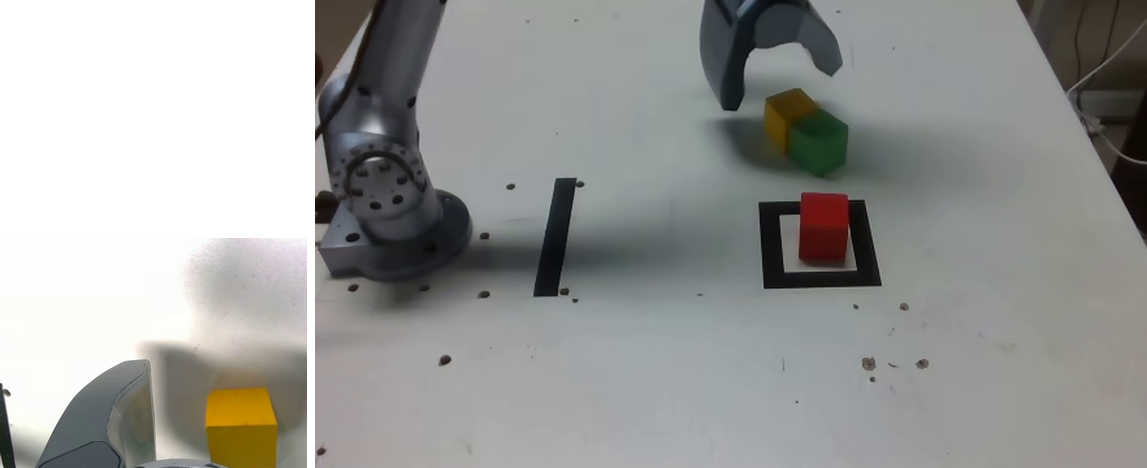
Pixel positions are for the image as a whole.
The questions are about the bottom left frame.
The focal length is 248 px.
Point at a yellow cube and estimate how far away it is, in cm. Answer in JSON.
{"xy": [242, 429], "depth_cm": 14.7}
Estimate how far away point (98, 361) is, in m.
0.195
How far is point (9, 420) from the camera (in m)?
0.265
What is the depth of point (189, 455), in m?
0.223
